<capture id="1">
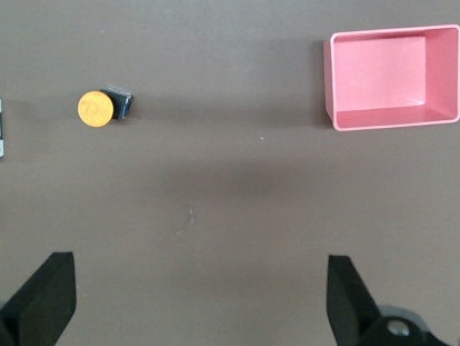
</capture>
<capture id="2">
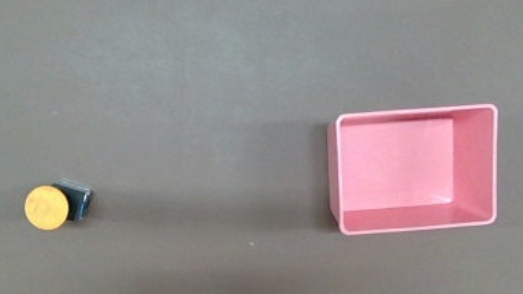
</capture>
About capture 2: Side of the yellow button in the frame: left.
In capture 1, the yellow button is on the left.
